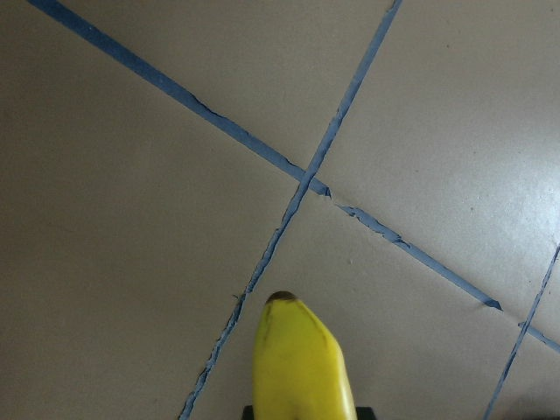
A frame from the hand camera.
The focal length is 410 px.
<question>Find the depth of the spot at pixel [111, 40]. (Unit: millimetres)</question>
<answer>254mm</answer>
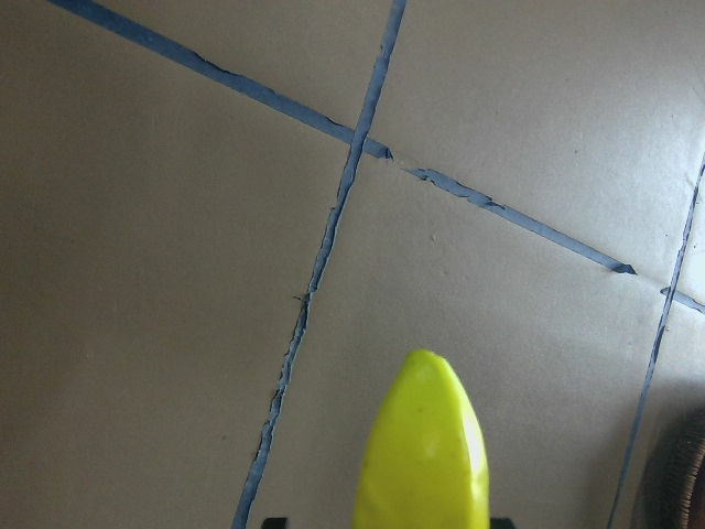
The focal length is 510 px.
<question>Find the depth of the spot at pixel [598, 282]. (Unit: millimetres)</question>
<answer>473mm</answer>
